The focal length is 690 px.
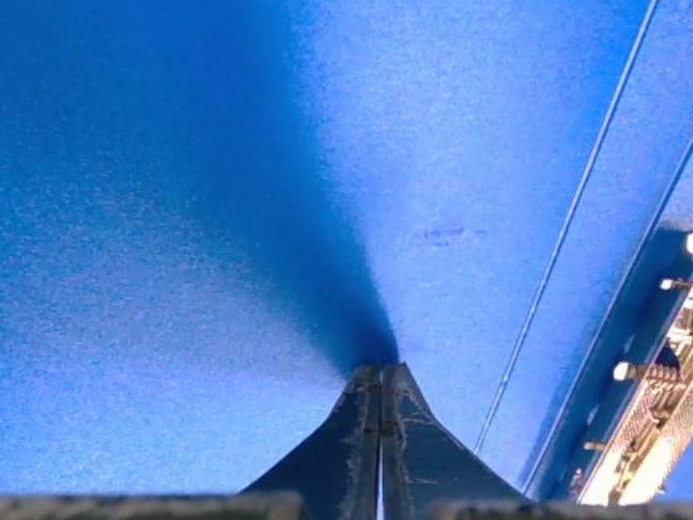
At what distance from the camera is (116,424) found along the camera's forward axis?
14.2 centimetres

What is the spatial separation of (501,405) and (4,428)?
10.5 centimetres

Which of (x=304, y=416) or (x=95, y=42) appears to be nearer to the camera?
(x=95, y=42)

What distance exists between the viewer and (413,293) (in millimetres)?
137

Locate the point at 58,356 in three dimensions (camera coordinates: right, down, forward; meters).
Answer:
(-0.054, 0.018, 0.131)

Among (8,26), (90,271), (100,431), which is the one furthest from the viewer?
(100,431)

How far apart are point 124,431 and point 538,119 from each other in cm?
10.3

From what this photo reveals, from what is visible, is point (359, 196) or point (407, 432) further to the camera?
point (359, 196)

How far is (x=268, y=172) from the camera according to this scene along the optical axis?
117 mm

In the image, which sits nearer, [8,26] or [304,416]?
[8,26]

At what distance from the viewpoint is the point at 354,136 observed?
11.6 centimetres

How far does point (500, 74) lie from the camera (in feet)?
0.380

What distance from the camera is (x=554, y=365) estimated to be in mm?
153

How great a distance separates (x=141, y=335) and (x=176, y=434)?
0.027m

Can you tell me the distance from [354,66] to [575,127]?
1.69 inches

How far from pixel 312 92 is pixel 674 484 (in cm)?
14.3

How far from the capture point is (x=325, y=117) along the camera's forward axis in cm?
11.4

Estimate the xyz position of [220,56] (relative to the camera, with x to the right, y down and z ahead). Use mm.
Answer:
(-19, -30, 106)

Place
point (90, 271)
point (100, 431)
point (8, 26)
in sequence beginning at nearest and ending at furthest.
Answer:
point (8, 26) < point (90, 271) < point (100, 431)

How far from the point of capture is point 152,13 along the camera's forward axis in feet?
0.331

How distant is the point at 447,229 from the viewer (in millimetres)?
130

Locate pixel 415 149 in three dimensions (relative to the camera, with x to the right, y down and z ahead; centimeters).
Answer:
(1.2, -1.9, 12.0)

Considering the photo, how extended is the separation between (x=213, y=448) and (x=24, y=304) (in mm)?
50
